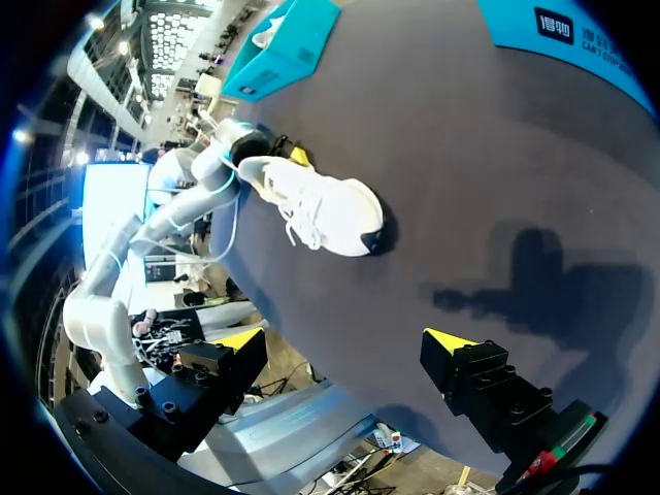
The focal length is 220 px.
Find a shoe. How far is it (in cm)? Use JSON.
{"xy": [335, 216], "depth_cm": 26.6}
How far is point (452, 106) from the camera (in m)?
0.214
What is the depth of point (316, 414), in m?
0.535
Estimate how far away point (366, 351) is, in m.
0.323
